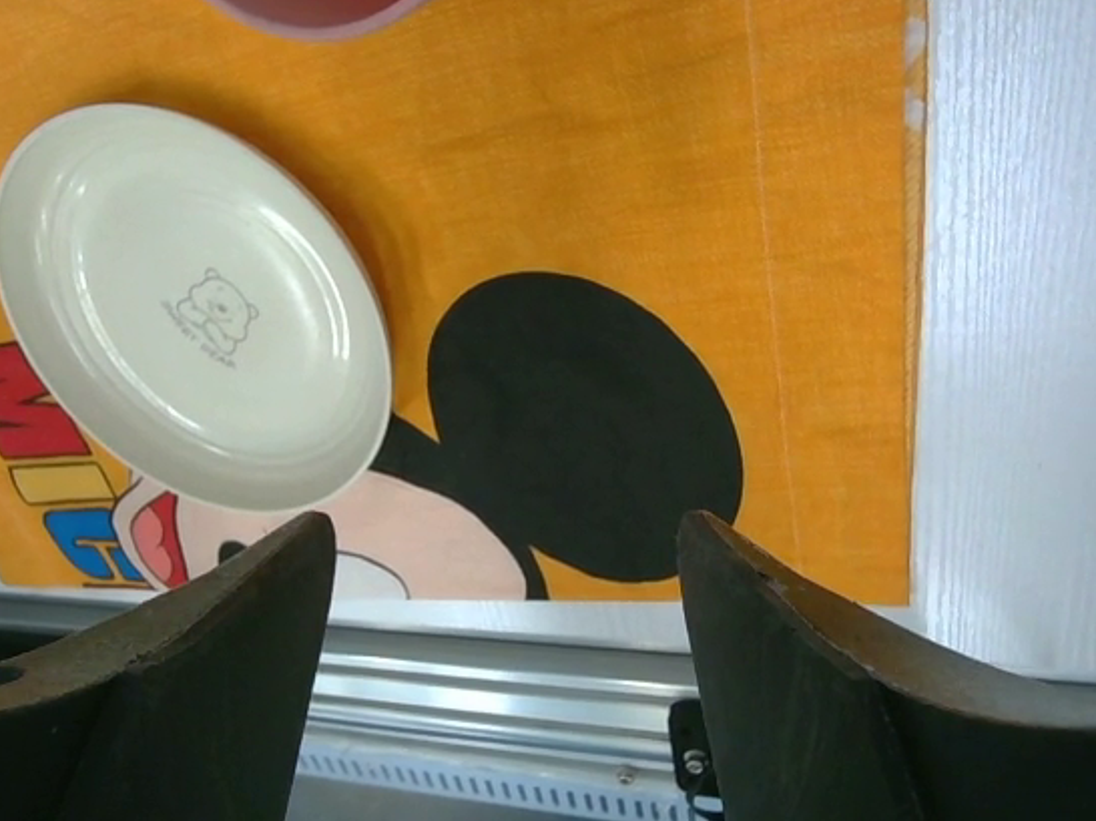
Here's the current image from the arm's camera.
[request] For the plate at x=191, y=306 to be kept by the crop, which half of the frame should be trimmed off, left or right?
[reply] right
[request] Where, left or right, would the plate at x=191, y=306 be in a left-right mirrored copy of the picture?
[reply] right
